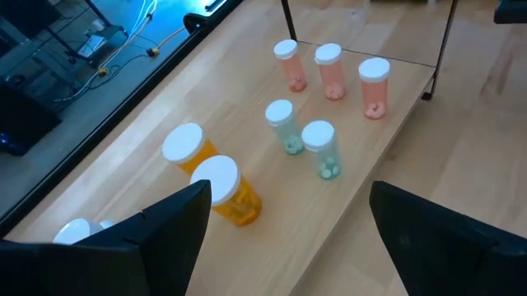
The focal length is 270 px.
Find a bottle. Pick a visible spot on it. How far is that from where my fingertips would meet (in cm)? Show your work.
Where the fingertips would meet: pixel (290, 196), depth ~ 11.0 cm
Bottle: pixel (281, 119), depth ~ 24.1 cm
Ahead = object depth - fingertip depth = 24.1 - 11.0 = 13.1 cm
Right of the fingertips ~ 0.4 cm
Down from the fingertips ~ -4.7 cm
Total distance = sqrt(ahead**2 + right**2 + down**2) = sqrt(13.1**2 + 0.4**2 + (-4.7)**2) = 13.9 cm
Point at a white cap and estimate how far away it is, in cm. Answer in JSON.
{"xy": [216, 169], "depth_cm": 22.5}
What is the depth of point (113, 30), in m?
2.996
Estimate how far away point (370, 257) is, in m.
0.250
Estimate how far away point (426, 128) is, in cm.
30.4
